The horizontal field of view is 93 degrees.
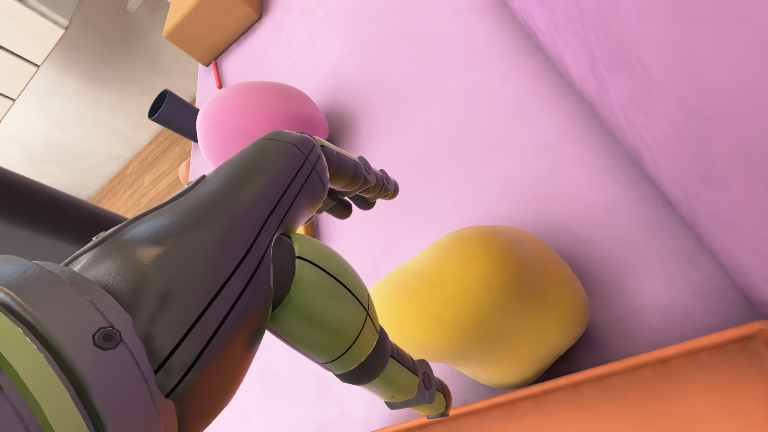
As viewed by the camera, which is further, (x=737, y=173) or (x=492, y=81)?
(x=492, y=81)

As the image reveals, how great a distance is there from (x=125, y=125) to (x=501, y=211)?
389.2cm

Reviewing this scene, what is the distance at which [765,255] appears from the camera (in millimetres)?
179

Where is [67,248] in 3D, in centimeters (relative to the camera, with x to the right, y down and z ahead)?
(-53.7, 5.5, 61.7)

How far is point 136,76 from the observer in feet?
9.644

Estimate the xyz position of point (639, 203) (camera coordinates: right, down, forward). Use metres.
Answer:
(0.202, -0.010, 0.288)

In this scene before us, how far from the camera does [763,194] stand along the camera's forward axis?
5.97 inches

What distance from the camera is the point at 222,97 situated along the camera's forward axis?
0.449 m

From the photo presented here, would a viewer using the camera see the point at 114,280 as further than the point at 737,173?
No

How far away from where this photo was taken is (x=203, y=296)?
0.240 feet

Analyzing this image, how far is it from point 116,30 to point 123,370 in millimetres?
3484

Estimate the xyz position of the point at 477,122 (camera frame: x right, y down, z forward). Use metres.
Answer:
(0.104, -0.104, 0.404)

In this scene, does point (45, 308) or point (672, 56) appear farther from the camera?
point (672, 56)

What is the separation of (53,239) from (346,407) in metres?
0.575

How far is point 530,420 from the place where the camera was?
0.895ft

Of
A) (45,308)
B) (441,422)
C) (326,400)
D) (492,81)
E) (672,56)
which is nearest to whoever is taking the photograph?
(45,308)

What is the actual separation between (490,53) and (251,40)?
646 millimetres

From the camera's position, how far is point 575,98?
34.9 cm

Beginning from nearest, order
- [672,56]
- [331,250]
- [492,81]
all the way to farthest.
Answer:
1. [331,250]
2. [672,56]
3. [492,81]

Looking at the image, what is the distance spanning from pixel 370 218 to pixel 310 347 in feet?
1.116

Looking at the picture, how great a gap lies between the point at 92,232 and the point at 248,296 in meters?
0.718

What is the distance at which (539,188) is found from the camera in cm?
33.8

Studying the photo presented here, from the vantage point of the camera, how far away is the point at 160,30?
106.40 inches
